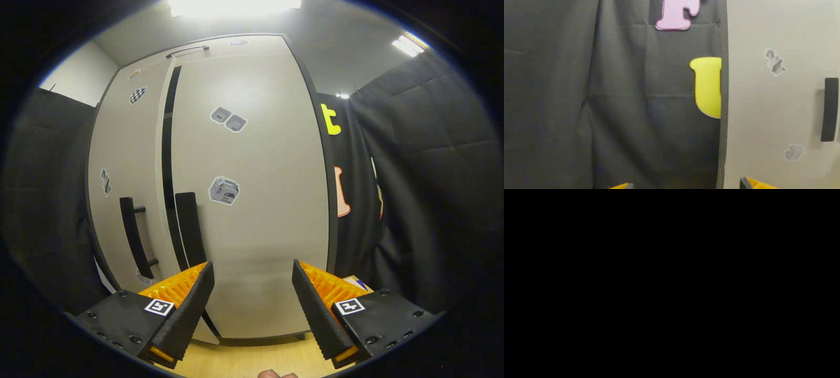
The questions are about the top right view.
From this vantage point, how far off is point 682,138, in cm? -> That's 86 cm.
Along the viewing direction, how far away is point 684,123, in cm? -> That's 86 cm.
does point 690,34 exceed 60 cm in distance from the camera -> yes
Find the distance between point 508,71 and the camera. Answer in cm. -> It's 56 cm away.
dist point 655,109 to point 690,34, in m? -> Approximately 0.39 m.
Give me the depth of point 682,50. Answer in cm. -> About 86 cm.
